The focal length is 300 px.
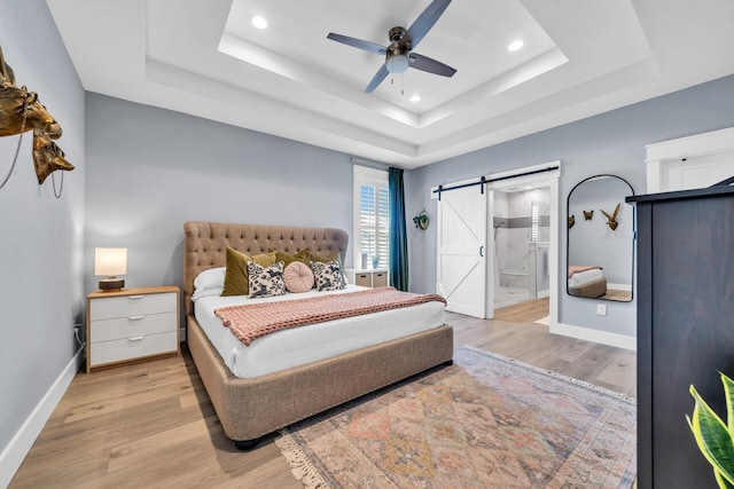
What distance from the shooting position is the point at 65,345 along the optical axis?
2.31m

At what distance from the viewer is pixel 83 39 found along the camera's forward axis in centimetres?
218

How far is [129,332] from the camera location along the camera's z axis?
264 centimetres

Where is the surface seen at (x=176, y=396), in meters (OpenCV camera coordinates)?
(-1.36, 1.09, 2.14)

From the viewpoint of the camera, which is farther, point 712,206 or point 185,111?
point 185,111

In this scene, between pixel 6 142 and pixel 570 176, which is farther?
pixel 570 176

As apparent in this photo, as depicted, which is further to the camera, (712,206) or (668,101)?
(668,101)

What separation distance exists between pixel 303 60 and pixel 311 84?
0.22 m

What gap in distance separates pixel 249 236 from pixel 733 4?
432 centimetres

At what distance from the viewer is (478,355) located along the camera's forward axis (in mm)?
2967

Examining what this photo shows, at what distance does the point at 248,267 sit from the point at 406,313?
1644 millimetres

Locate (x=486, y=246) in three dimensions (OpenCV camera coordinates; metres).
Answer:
(1.80, 0.03, 4.50)

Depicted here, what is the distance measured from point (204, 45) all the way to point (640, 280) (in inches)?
124

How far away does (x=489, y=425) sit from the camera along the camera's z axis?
6.02 ft

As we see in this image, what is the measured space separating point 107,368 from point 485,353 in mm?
3449

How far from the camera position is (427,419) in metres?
1.89

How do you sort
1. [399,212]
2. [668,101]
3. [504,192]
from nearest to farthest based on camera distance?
[668,101], [399,212], [504,192]

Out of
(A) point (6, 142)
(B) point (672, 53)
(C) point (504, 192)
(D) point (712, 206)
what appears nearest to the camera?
(D) point (712, 206)

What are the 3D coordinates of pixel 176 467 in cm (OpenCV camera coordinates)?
(-93, 109, 147)

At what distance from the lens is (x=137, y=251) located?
10.2ft

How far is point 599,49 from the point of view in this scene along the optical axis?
8.23ft

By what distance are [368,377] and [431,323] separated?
80 cm

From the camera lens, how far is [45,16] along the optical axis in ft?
6.10
